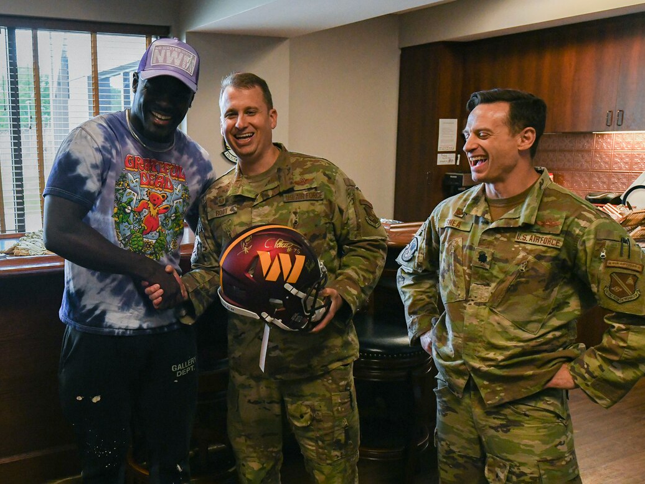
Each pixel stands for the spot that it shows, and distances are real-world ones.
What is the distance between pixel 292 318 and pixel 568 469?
2.58 feet

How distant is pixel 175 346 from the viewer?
1.66 meters

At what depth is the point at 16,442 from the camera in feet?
7.24

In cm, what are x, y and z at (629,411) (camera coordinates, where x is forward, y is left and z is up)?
(327, -167, -92)

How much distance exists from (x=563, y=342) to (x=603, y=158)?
3.93 metres

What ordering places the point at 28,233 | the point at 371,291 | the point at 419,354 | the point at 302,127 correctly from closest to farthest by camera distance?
the point at 371,291, the point at 419,354, the point at 28,233, the point at 302,127

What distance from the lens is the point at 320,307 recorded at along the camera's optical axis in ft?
5.28

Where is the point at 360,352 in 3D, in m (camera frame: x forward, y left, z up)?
(2.28, -0.15, -0.42)

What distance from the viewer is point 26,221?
4643 mm

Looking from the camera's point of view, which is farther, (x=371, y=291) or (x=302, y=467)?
(x=302, y=467)

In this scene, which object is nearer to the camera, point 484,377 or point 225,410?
point 484,377

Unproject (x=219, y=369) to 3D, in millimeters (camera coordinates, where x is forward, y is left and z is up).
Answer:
(2226, 383, -474)

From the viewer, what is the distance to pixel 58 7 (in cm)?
442

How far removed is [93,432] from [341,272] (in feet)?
2.63

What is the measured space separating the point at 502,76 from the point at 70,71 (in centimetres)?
359

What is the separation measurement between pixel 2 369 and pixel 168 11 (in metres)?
3.50

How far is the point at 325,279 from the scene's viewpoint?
5.34ft

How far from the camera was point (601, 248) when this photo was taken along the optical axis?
4.71ft

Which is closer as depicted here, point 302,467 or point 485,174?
point 485,174

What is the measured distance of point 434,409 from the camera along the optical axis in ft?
8.69

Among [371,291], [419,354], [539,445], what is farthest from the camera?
[419,354]

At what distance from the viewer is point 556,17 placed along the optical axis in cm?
451

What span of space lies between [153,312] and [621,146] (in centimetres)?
441
